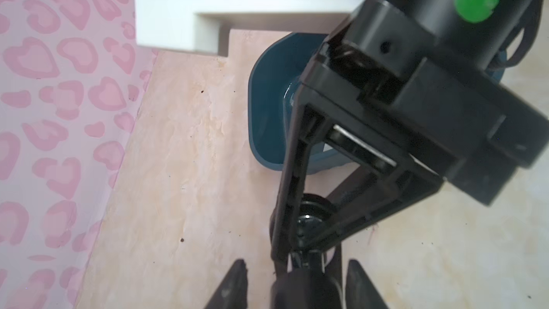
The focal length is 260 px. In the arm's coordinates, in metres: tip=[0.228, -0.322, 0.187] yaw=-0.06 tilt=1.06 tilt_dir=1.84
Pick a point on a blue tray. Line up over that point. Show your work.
Blue tray: pixel (265, 126)
Spot straight below the gripper: (392, 276)
Error right in the picture ≈ -0.111 m
Error up in the picture ≈ 0.152 m
Picture right, in the arm's axes = (cos(yaw), sin(yaw)) = (cos(-0.06), sin(-0.06)) = (0.998, -0.060)
Picture up, in the arm's axes = (-sin(yaw), cos(yaw)) = (0.060, 0.998)
Move = error right · picture right + error up · picture up = -0.111 · (0.998, -0.060) + 0.152 · (0.060, 0.998) = (-0.102, 0.158) m
New position = tip + move = (0.228, -0.322) + (-0.102, 0.158) = (0.126, -0.164) m
Distance to move = √((-0.102)² + 0.158²) = 0.188 m
Lined up already (within 0.02 m)? 0.188 ≥ 0.02, so no
